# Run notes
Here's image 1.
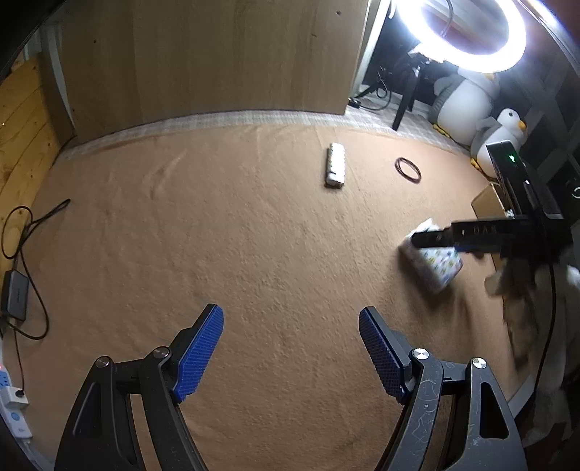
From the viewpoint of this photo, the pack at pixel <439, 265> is 21.1 cm away.
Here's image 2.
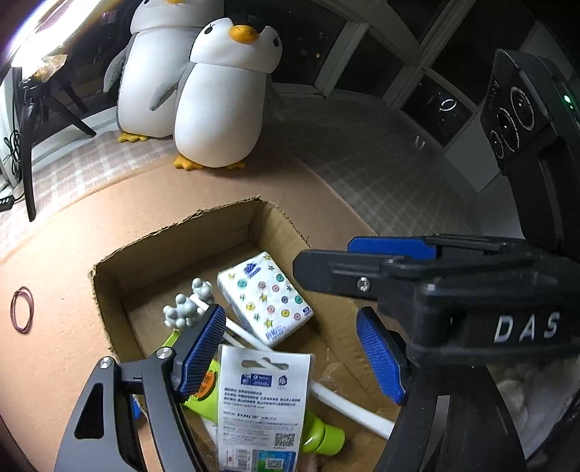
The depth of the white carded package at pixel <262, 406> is 11.4 cm.
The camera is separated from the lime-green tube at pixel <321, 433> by 12.2 cm.
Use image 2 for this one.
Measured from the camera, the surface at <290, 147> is 38.1 cm away.
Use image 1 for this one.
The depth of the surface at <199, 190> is 24.3 cm.
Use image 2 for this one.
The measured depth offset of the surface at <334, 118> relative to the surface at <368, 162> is 8.2 cm.
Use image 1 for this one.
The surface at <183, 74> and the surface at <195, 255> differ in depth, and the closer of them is the surface at <195, 255>.
